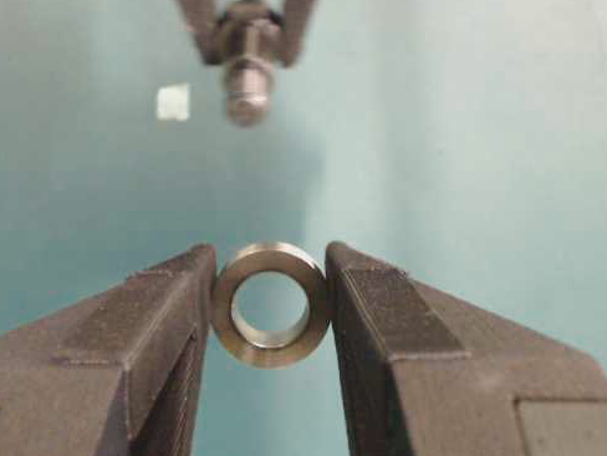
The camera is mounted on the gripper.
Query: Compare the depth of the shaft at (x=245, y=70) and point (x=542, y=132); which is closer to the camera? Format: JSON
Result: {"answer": "shaft at (x=245, y=70)"}
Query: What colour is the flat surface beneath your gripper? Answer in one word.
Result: Teal
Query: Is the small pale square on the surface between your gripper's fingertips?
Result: No, it's beyond them.
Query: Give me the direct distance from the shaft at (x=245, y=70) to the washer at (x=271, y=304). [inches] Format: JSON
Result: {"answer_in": 4.3}
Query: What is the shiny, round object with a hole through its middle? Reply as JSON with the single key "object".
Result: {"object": "metal ring"}
